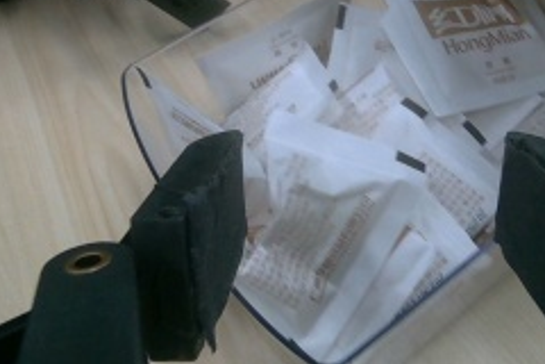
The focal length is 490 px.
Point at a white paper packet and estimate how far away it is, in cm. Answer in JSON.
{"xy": [241, 64], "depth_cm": 19.0}
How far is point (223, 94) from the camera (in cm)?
19.0
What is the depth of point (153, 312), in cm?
7.0
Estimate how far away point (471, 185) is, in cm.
15.4
